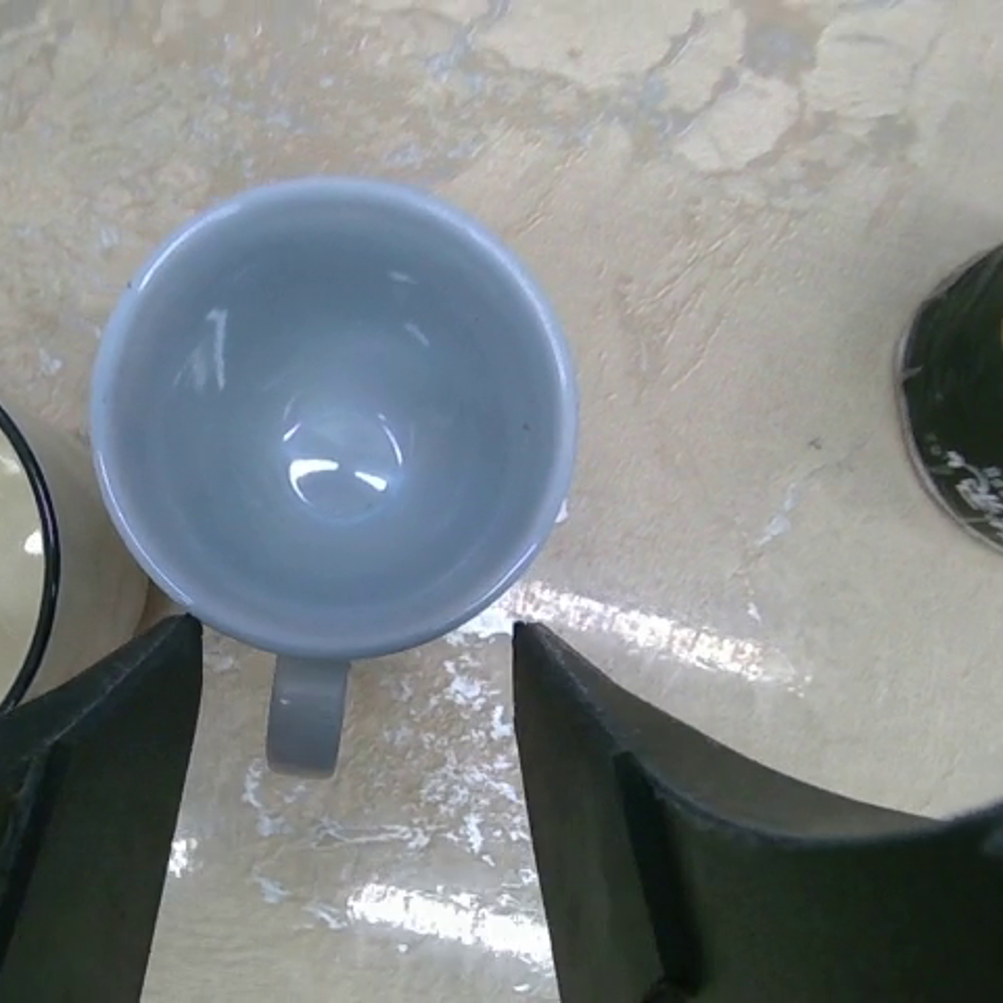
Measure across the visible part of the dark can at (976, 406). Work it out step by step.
Physical size ~ 7.9 cm
Endpoints: (976, 260), (976, 535)
Size in pixels = 535 - 260 = 275 px
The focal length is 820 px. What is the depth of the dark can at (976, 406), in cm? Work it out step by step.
Distance from the camera = focal length * physical size / size in pixels = 820 * 7.9 / 275 = 23.6 cm
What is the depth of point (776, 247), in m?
0.251
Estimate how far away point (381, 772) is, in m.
0.232
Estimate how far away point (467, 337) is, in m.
0.164
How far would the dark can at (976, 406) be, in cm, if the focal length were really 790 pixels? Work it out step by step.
Distance from the camera = focal length * physical size / size in pixels = 790 * 7.9 / 275 = 22.7 cm
